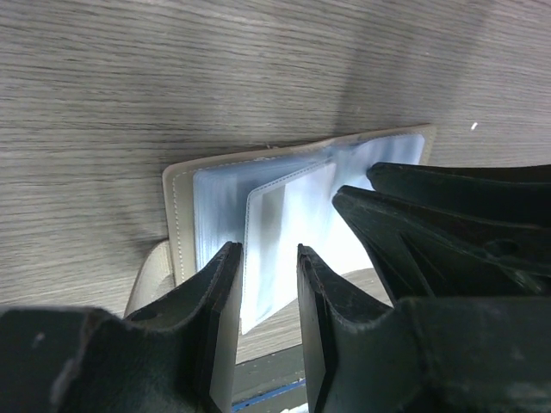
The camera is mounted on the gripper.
| distance camera to the surface at (241, 87) | 13.5 cm |
| more distant of the surface at (150, 45) / the surface at (417, 253) | the surface at (417, 253) |
| the surface at (213, 15) or the surface at (448, 58) in front | the surface at (213, 15) |
| the surface at (471, 283) vs the surface at (138, 218) nearer | the surface at (471, 283) |
| dist the surface at (448, 58) to the surface at (150, 45) | 14.9 cm |
